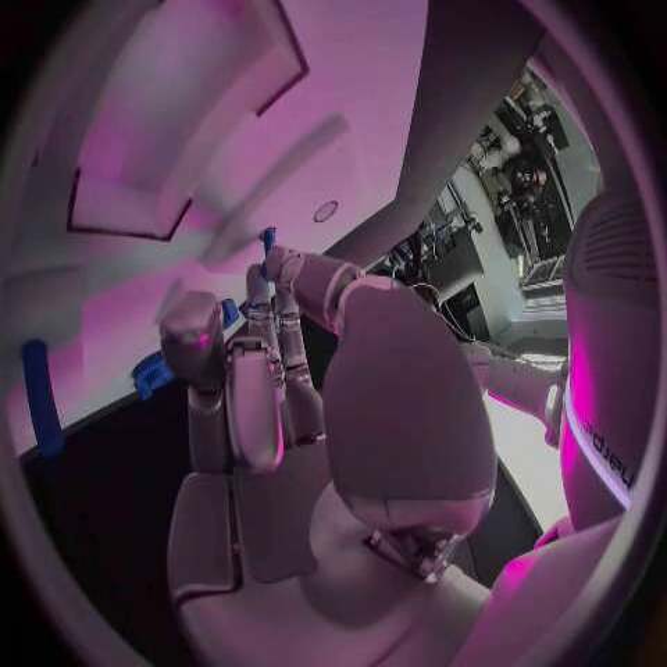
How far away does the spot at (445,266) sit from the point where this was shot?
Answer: approximately 1.293 m
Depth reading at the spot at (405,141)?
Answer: approximately 0.109 m
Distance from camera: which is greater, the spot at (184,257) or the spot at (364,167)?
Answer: the spot at (364,167)
